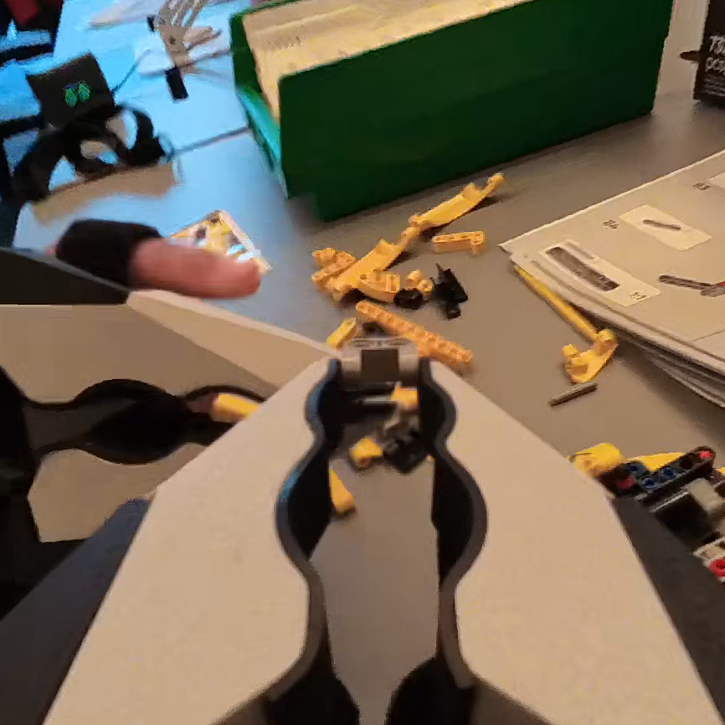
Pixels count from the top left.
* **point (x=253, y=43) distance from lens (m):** 0.598
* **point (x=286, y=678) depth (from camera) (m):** 0.067
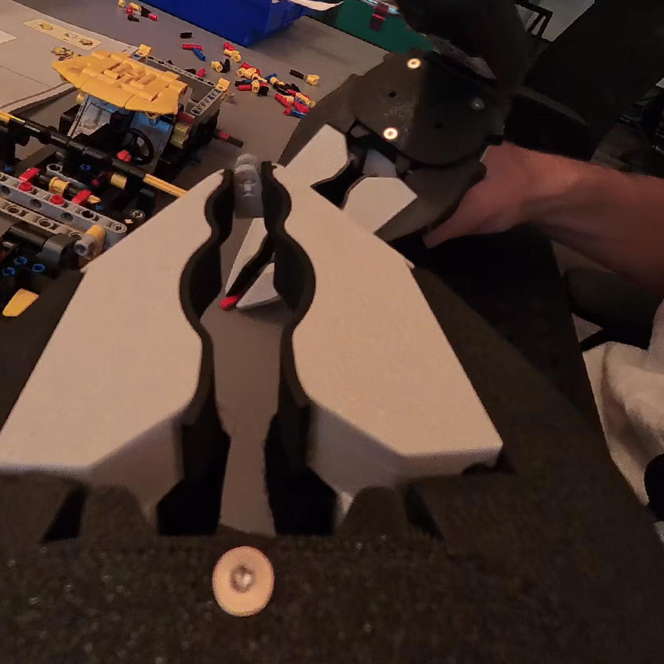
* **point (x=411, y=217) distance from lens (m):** 0.242
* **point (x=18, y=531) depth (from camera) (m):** 0.058
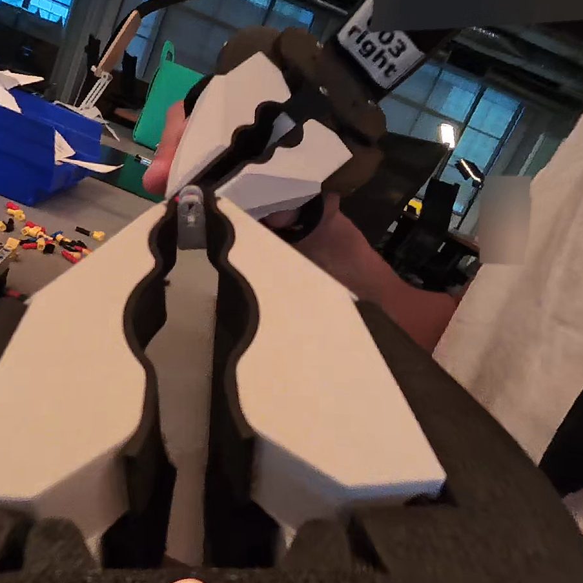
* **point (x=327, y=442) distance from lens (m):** 0.074
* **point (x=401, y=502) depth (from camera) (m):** 0.070
